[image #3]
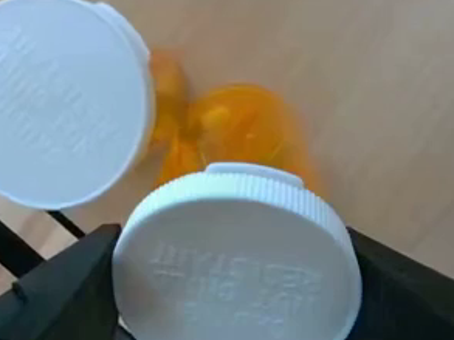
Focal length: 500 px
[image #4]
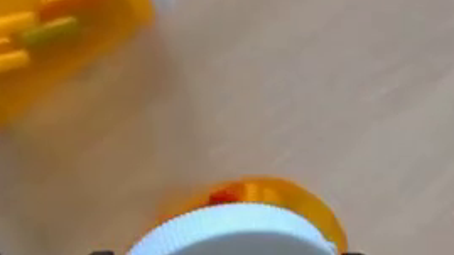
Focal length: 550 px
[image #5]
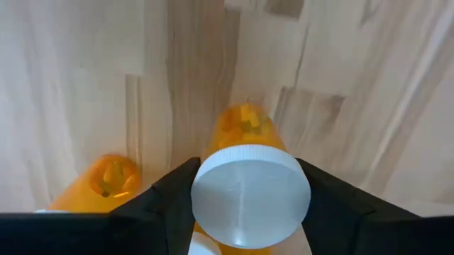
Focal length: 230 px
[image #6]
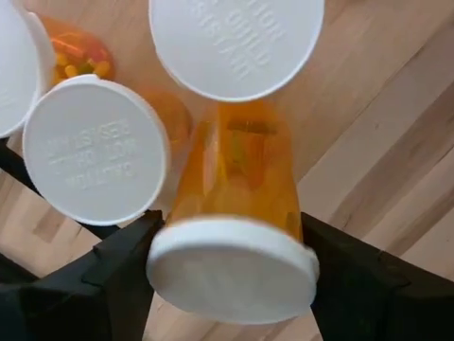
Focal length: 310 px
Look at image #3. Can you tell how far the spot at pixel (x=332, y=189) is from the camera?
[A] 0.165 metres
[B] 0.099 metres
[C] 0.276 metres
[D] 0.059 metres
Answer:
[A]
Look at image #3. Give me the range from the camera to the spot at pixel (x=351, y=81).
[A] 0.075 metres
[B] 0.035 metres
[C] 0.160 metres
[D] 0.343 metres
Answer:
[C]
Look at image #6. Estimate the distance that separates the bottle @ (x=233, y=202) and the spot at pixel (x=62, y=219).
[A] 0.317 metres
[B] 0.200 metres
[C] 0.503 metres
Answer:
[A]
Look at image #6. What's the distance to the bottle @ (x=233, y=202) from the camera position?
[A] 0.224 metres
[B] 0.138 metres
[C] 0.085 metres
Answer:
[C]
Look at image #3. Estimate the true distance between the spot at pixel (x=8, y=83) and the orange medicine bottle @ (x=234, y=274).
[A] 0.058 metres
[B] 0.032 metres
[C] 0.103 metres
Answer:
[A]
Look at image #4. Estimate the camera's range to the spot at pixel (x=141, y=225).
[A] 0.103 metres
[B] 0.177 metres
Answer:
[B]
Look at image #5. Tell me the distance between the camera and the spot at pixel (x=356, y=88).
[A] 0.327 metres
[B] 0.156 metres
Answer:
[B]
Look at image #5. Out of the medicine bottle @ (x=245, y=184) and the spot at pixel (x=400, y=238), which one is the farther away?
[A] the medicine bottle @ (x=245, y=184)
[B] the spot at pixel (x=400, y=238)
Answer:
[A]
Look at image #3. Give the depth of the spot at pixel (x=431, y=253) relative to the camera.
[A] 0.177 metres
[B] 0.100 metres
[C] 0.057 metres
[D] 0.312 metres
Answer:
[D]
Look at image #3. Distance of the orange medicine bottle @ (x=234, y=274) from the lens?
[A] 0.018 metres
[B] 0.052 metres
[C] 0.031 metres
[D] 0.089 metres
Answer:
[D]
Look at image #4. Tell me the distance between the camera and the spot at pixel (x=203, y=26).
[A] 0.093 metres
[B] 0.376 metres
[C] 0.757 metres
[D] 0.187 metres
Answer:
[D]
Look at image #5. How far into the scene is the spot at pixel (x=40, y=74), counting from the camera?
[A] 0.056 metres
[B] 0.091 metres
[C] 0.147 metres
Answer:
[C]
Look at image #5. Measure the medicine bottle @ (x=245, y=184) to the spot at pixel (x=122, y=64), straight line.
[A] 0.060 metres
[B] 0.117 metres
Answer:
[B]
